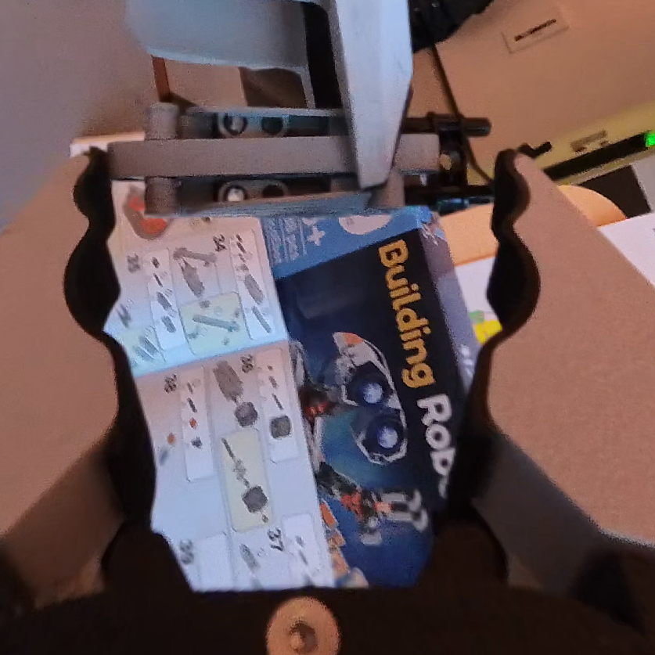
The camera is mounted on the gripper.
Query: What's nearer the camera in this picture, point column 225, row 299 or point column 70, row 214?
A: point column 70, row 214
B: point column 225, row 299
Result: A
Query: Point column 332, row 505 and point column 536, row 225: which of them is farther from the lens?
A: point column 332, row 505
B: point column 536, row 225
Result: A
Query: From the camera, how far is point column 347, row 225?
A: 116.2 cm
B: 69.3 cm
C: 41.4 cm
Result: C
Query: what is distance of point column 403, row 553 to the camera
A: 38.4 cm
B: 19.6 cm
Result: A
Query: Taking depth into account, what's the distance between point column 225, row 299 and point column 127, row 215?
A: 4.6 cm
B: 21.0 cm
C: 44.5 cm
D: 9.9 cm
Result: D
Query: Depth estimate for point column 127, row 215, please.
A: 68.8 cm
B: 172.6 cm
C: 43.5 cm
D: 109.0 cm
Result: C
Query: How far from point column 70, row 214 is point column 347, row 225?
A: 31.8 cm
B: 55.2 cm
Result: A
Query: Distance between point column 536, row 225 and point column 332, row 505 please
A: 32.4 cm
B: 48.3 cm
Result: A
